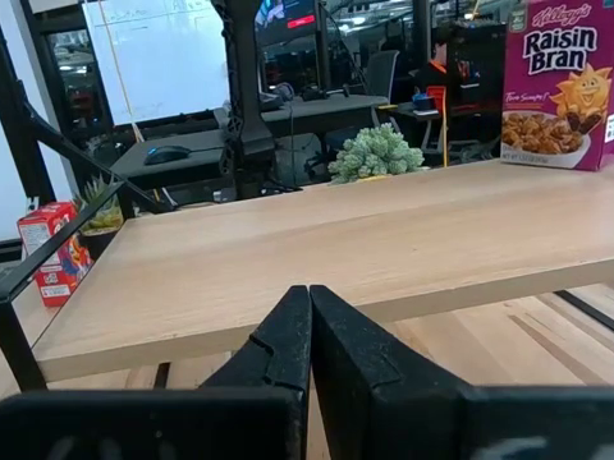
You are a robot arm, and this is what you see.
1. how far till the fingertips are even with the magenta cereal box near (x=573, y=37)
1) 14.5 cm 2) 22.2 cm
2
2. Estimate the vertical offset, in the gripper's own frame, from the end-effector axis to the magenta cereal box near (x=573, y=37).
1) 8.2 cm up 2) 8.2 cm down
1
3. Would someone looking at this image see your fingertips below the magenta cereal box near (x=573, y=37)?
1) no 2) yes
2
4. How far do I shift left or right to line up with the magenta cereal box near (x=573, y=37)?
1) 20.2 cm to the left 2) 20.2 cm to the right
2
